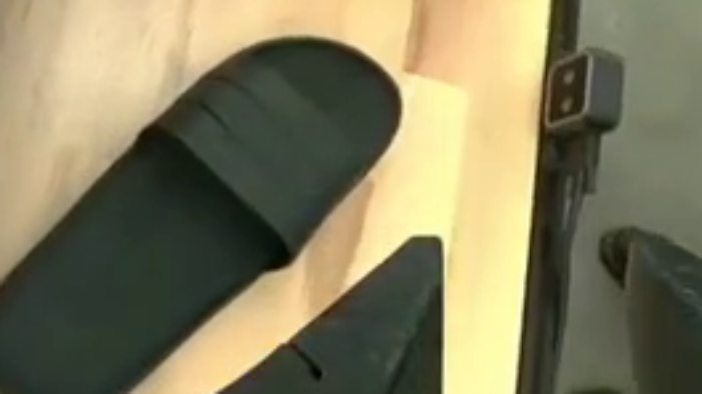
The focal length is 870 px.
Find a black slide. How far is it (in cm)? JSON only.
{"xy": [198, 216], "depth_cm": 41.3}
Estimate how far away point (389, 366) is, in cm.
7.0
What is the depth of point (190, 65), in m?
0.463
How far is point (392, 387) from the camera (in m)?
0.067
